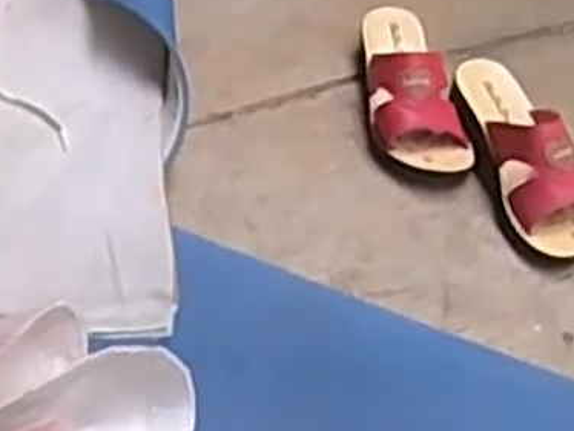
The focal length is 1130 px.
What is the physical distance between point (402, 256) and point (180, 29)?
36.1cm

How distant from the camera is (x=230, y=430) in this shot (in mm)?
851

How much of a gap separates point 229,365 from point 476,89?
0.37 metres

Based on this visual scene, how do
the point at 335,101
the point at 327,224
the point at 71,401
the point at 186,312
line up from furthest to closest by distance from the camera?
the point at 335,101
the point at 327,224
the point at 186,312
the point at 71,401

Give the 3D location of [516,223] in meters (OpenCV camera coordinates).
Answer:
(0.201, 0.007, 0.990)

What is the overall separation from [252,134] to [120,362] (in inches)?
19.11

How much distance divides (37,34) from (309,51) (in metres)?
0.28

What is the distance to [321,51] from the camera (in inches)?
45.94

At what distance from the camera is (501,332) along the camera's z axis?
3.103 ft

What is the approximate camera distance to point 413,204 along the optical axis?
1.02m

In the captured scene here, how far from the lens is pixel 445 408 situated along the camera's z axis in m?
0.84

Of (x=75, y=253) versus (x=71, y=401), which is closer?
(x=71, y=401)

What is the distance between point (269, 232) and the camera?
3.289 feet

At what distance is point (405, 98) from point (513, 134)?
103 mm

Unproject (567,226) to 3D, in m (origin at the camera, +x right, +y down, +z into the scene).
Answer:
(0.247, 0.010, 0.996)

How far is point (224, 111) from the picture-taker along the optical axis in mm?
1099

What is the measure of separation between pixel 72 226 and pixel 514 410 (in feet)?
1.28

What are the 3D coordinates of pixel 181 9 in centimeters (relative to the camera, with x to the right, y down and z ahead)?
(-11.0, -21.6, 118.5)

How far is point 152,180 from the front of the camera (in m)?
0.97

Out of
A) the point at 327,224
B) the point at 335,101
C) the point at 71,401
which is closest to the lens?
the point at 71,401

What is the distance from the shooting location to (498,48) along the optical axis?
3.849 feet

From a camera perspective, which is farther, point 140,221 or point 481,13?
point 481,13

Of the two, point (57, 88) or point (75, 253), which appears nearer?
point (75, 253)
